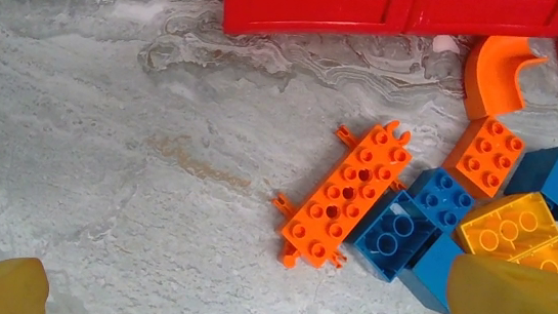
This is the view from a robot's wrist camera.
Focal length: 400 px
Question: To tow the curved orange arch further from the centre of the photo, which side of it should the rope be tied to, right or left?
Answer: right

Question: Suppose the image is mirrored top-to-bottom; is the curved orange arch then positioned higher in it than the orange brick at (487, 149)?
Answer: no

